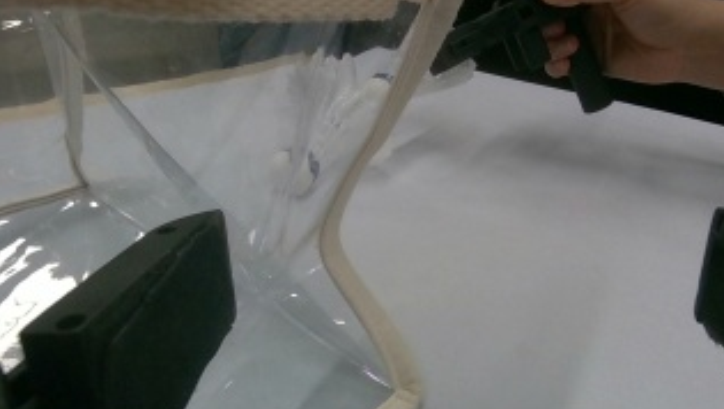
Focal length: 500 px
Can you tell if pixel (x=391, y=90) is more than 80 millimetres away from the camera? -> yes
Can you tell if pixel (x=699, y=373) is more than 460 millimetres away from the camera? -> no
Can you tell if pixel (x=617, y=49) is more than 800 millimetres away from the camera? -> no
